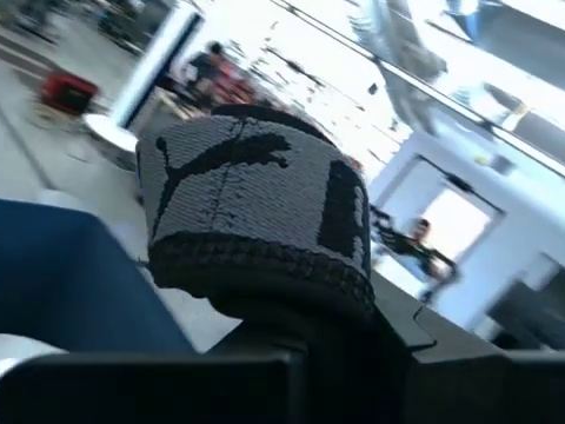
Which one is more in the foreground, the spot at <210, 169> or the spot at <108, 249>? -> The spot at <210, 169>
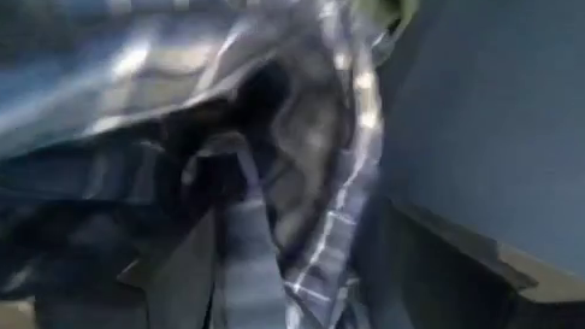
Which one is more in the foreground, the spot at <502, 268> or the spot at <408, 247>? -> The spot at <502, 268>
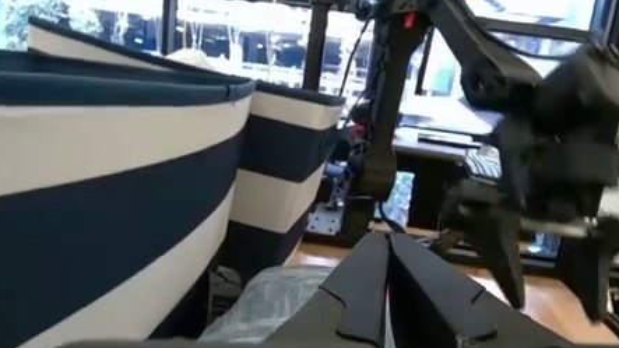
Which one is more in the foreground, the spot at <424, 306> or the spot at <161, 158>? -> The spot at <424, 306>
